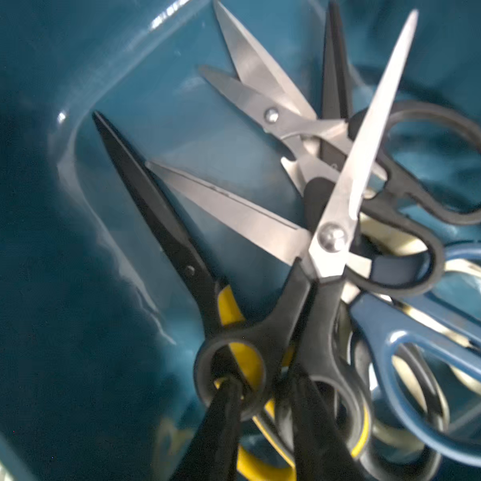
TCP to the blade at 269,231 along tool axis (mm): 29
